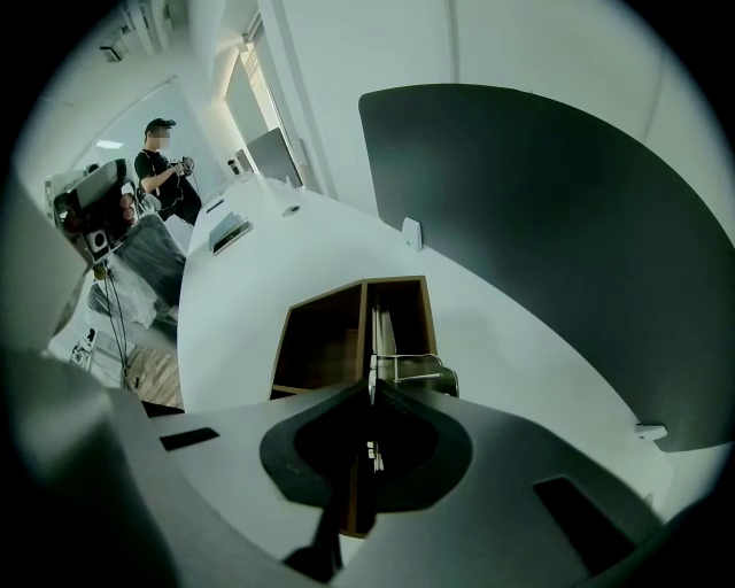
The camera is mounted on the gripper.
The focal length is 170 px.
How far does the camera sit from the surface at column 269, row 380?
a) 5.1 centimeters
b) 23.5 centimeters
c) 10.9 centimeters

b)

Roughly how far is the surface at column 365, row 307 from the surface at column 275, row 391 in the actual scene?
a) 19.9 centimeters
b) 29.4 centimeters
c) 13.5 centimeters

c)

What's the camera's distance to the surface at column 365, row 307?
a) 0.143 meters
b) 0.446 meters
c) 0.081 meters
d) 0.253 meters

a)

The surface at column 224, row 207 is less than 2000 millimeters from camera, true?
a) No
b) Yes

b)

